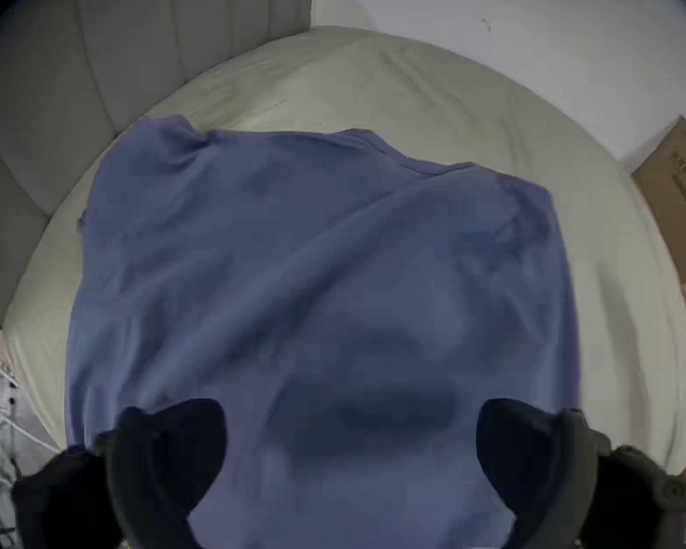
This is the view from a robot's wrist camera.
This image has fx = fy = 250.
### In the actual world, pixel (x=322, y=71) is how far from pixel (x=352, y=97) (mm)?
Close to 96mm.

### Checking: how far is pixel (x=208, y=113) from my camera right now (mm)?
218mm from the camera.

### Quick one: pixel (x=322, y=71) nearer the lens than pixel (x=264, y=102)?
nope

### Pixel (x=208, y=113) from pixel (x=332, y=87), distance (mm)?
About 146mm, straight-line.

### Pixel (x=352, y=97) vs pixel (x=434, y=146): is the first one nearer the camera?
nope

